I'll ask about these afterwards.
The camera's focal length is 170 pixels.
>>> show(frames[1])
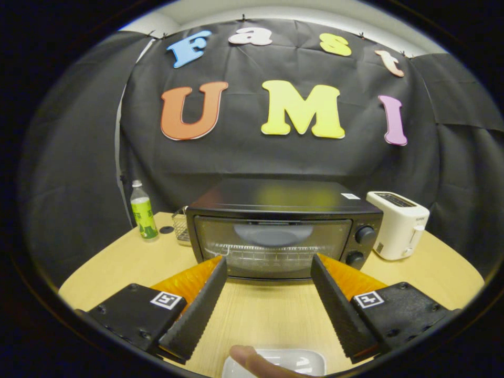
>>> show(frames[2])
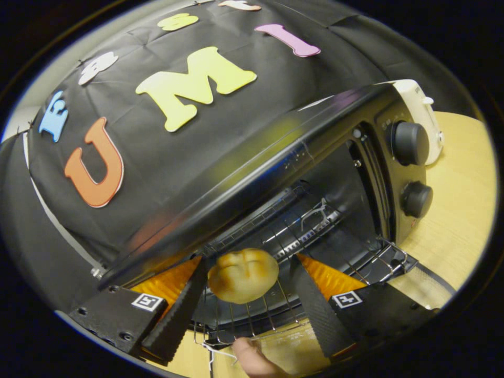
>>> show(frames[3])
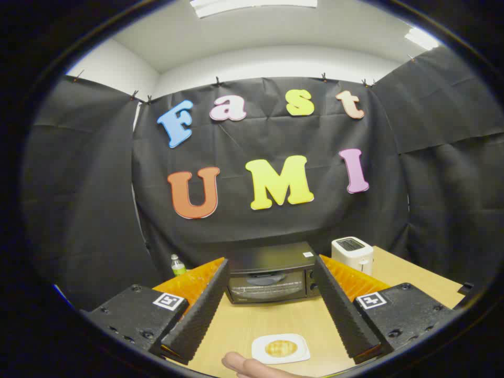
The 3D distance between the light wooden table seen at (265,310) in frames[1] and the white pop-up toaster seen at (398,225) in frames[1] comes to 34.6 centimetres.
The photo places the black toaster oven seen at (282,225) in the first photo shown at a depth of 23.7 centimetres.
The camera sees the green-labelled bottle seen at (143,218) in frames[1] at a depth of 40.9 centimetres.
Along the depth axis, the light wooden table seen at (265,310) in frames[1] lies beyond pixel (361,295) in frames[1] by 16.6 centimetres.
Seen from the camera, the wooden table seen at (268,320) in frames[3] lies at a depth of 38.3 centimetres.
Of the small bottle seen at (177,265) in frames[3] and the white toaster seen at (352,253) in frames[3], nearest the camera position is the white toaster.
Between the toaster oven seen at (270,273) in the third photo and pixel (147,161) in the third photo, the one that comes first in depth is the toaster oven seen at (270,273) in the third photo.
